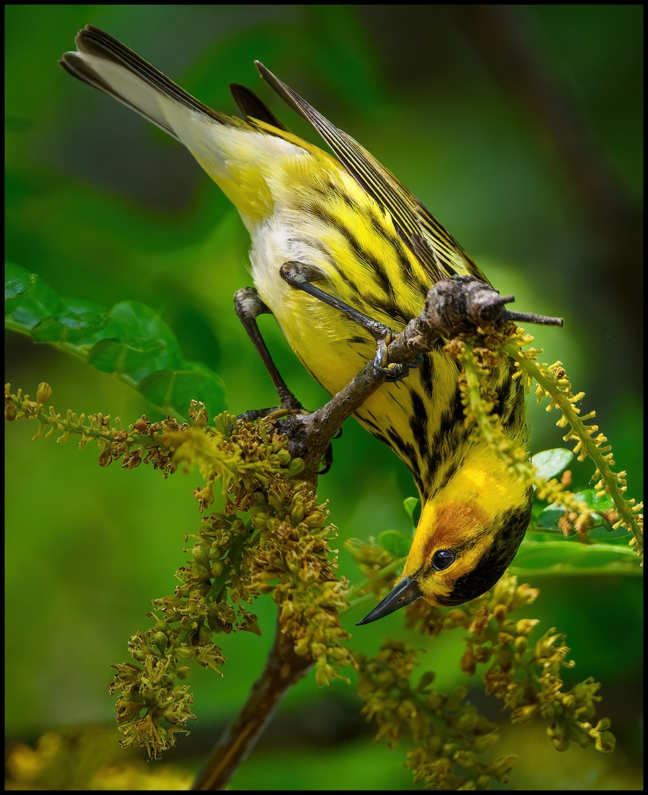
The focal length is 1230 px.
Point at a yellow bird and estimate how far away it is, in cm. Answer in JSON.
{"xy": [366, 278], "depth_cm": 24.9}
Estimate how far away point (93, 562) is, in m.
0.292
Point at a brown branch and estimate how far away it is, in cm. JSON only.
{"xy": [401, 350], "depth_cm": 19.4}
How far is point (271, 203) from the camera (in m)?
0.267
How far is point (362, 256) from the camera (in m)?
0.252
